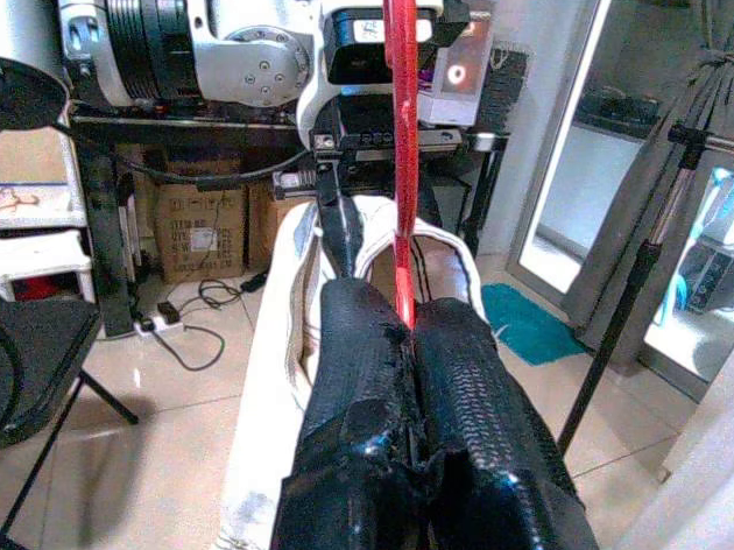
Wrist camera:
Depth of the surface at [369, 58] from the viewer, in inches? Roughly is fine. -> The distance between the lens and the surface at [369, 58] is 8 in.
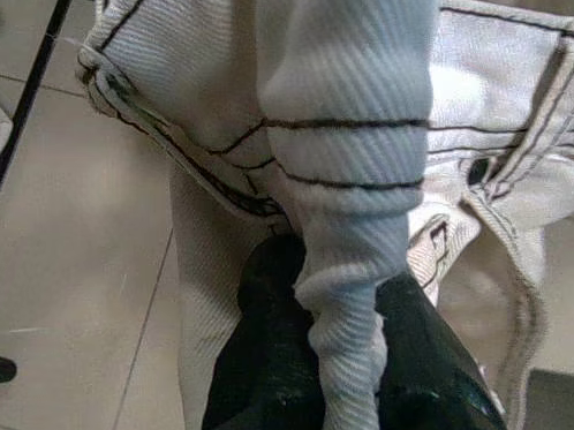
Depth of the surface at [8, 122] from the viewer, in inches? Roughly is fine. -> The distance between the lens and the surface at [8, 122] is 31 in.
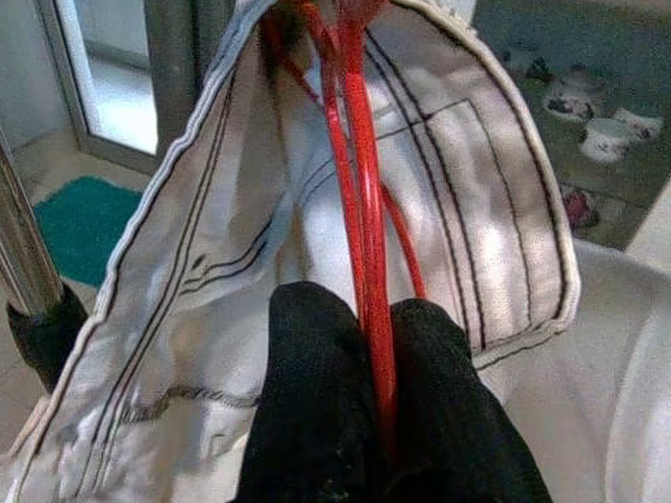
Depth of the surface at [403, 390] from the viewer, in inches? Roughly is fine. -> The distance between the lens and the surface at [403, 390] is 3 in.
